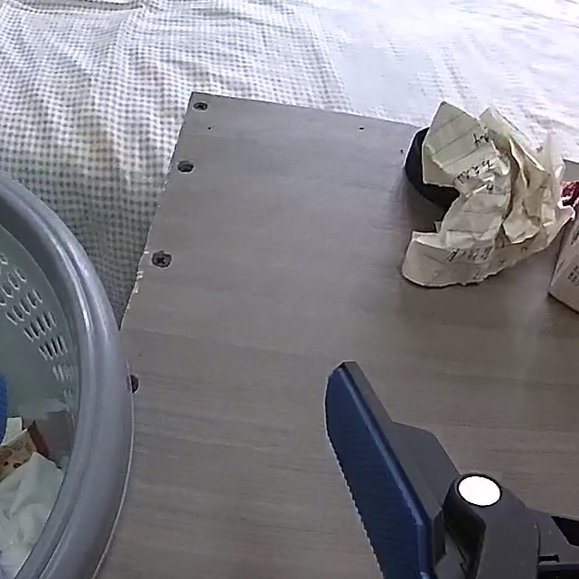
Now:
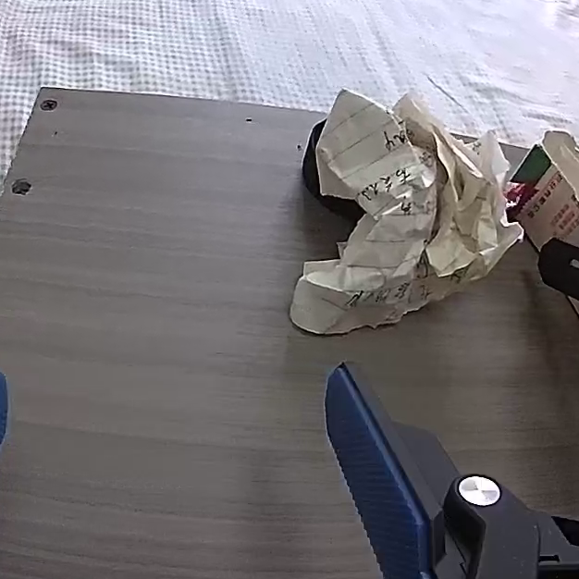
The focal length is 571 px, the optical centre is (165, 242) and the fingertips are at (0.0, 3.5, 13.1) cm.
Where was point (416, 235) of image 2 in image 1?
[496, 210]
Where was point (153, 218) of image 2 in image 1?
[294, 195]
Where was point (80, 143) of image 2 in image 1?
[230, 136]
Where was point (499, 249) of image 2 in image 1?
[558, 223]
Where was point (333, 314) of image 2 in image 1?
[434, 268]
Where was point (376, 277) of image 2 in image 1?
[469, 238]
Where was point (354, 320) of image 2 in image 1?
[450, 275]
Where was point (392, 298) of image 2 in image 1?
[479, 258]
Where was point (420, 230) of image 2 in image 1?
[499, 207]
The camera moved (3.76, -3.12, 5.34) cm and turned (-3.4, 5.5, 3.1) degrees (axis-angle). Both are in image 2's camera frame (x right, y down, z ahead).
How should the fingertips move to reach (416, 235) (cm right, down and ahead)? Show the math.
In image 1: (496, 210)
Lens distortion: too large to triangulate
Estimated depth ~ 16.8 cm
Right of the camera ~ 7.9 cm
Down from the camera ~ -0.2 cm
Offset = (right, down, depth) - fingertips = (7.9, -0.2, 16.8) - (0.0, 3.5, 13.1) = (7.9, -3.7, 3.7) cm
If I closed now, would that point be between the fingertips? no
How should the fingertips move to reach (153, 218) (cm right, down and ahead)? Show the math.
In image 1: (294, 195)
Lens distortion: small
Without the rotation = (294, 195) rotated by (3.4, -5.5, -3.1) degrees = (235, 156)
Disparity in x = 235 - 153 = 82 px
Pixels from centre = 235 - 165 = 70 px
Depth = (focal length * move right - pixels from centre * move ahead) / disparity = (571 * 3.76 - 70 * 5.34) / 82 = (2146.96 - 373.8) / 82 = 1773.16 / 82 = 21.6 cm
Right of the camera = (x - centre x) * depth / focal length = (153 - 165) * 21.6 / 571 = -0.5 cm
Down from the camera = (y - centre y) * depth / focal length = (218 - 242) * 21.6 / 571 = -0.9 cm
Offset = (right, down, depth) - fingertips = (-0.5, -0.9, 21.6) - (0.0, 3.5, 13.1) = (-0.5, -4.4, 8.5) cm
If I closed now, would that point be between the fingertips? no
